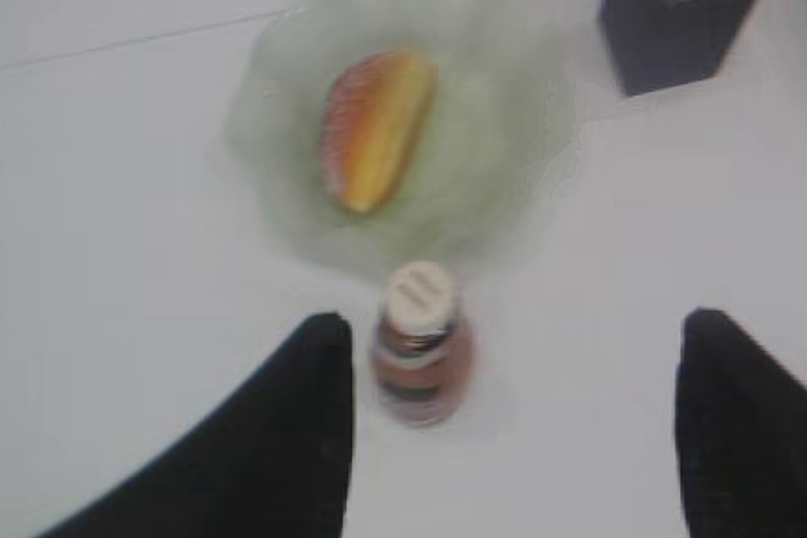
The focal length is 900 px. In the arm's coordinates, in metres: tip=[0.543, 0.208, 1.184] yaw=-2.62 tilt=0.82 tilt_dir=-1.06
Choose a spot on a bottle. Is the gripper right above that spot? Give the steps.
Bottle: pixel (420, 357)
Where the gripper would land: (490, 533)
Gap right in the picture ≈ -0.036 m
Gap up in the picture ≈ 0.070 m
Picture right, in the arm's axes = (cos(yaw), sin(yaw)) = (cos(-2.62), sin(-2.62)) = (-0.867, -0.498)
Picture up, in the arm's axes = (-sin(yaw), cos(yaw)) = (0.498, -0.867)
Move = gap right × picture right + gap up × picture up = -0.036 × (-0.867, -0.498) + 0.070 × (0.498, -0.867) = (0.066, -0.043) m
Goal = tip + move = (0.543, 0.208) + (0.066, -0.043) = (0.609, 0.165) m
Length of the move = √(0.066² + (-0.043)²) = 0.079 m
Lined up (within 0.02 m)? 0.079 ≥ 0.02, so no
